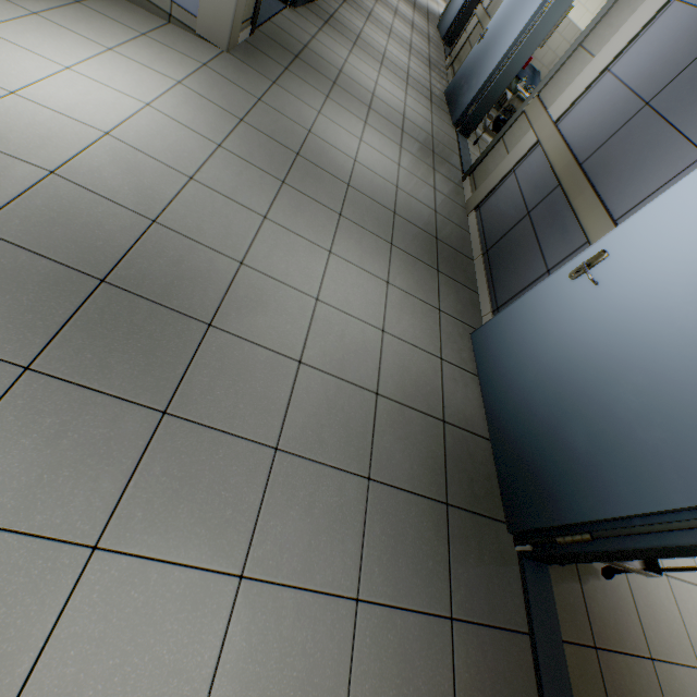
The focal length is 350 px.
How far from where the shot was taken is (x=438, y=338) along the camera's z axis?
2.63m

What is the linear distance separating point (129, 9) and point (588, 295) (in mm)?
4377

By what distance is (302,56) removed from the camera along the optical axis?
13.7 ft

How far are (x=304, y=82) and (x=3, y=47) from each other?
2.57m

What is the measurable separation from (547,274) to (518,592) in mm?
2092

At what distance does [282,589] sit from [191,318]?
1.26 m

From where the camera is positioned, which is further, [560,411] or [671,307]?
[560,411]

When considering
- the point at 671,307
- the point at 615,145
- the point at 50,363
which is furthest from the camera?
the point at 615,145

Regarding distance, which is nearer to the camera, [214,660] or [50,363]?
[214,660]

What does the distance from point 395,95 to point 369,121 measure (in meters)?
1.51

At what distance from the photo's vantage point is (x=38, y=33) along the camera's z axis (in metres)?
2.38

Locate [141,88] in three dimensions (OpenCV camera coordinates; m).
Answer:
(-1.47, -1.84, 2.46)

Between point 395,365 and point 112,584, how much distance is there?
1694 mm

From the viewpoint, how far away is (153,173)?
2.10 meters

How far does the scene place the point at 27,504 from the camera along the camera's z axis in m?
1.12

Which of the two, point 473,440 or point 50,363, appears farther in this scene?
point 473,440

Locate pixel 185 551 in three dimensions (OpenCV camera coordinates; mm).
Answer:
(-588, 733, 1258)

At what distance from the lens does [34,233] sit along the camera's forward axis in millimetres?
1575

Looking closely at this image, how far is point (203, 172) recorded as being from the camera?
2312 millimetres

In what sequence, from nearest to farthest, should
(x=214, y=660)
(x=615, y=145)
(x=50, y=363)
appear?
(x=214, y=660) → (x=50, y=363) → (x=615, y=145)

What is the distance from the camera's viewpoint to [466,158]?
5160 mm

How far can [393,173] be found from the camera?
3.74 m

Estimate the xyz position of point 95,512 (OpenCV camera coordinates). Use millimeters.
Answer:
(-868, 562, 1194)
